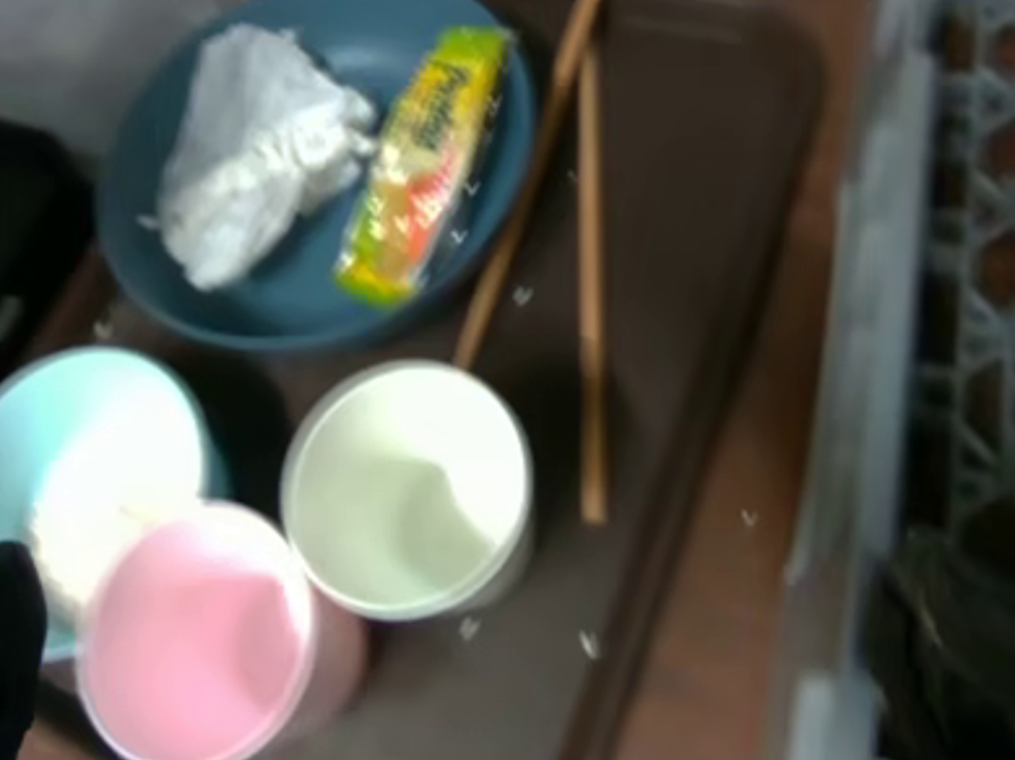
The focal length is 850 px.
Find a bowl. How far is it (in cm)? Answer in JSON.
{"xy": [412, 508], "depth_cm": 32.5}
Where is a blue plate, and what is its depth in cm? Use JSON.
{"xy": [365, 14], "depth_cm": 41.7}
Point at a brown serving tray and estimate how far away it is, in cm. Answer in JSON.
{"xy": [493, 704], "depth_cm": 30.1}
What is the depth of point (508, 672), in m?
0.304
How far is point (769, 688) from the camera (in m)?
0.284
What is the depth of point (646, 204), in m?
0.370
